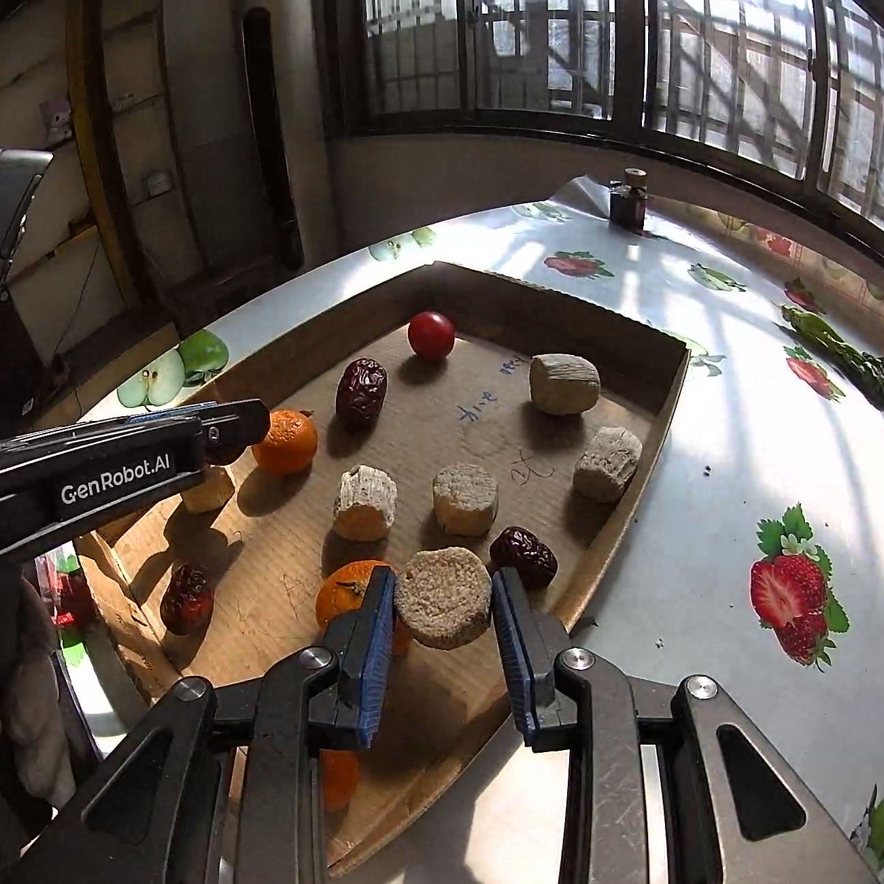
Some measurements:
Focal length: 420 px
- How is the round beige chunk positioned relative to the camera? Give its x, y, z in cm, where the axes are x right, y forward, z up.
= (0.1, 11.2, -3.6)
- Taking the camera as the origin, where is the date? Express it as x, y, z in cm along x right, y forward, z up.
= (3.1, 15.2, -3.2)
